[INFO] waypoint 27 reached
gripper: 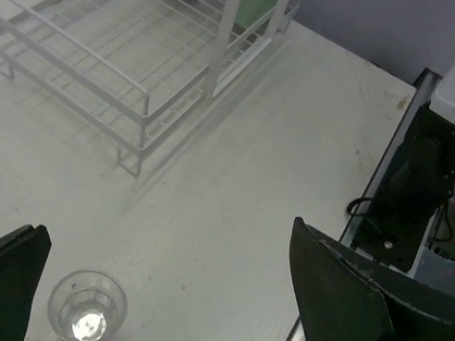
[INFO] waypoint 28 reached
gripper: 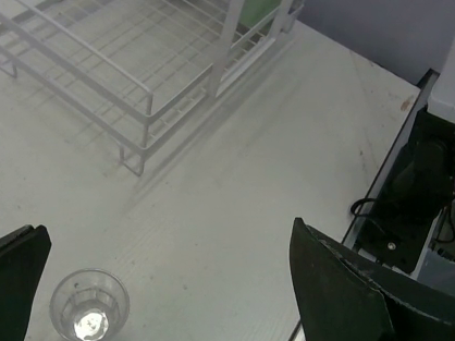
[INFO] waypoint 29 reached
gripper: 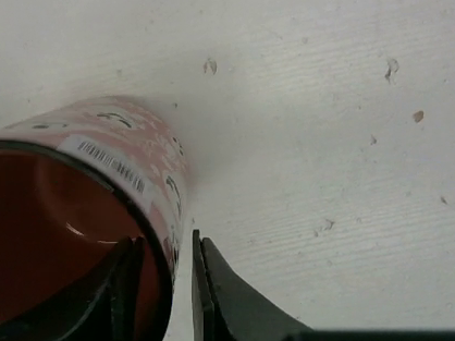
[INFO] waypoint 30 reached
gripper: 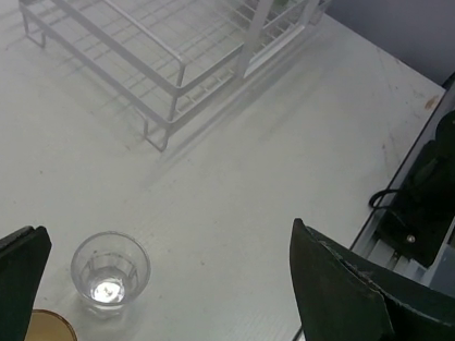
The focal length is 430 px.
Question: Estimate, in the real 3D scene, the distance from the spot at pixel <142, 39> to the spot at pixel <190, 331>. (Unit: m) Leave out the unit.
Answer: 0.40

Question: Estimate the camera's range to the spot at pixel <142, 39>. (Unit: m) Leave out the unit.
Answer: 0.60

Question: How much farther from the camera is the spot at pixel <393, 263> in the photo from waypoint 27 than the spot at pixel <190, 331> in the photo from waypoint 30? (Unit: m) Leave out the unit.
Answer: 0.11

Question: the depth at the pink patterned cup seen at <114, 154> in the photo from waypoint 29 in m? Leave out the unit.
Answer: 0.13

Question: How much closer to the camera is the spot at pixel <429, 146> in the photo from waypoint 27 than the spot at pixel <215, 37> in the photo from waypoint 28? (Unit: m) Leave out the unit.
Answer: 0.22

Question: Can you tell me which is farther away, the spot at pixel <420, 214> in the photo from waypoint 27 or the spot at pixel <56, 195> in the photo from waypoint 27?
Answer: spot at pixel <420, 214> in the photo from waypoint 27

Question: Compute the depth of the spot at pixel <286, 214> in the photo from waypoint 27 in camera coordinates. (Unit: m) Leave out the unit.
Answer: 0.52

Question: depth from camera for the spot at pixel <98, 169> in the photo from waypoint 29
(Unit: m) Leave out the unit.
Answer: 0.11

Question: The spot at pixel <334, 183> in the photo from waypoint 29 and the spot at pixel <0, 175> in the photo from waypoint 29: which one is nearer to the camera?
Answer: spot at pixel <0, 175> in the photo from waypoint 29

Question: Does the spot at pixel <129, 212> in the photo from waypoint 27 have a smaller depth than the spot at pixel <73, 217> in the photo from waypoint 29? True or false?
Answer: False.

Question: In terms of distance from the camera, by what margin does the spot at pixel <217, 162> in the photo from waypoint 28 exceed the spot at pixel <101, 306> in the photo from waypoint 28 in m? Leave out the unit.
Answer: 0.15

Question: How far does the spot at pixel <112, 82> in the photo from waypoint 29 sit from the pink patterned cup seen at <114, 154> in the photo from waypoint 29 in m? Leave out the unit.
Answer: 0.10

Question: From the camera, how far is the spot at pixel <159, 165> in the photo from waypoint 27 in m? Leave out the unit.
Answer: 0.51

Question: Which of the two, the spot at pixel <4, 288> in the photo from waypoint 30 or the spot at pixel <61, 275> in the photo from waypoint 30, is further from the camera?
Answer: spot at pixel <61, 275> in the photo from waypoint 30

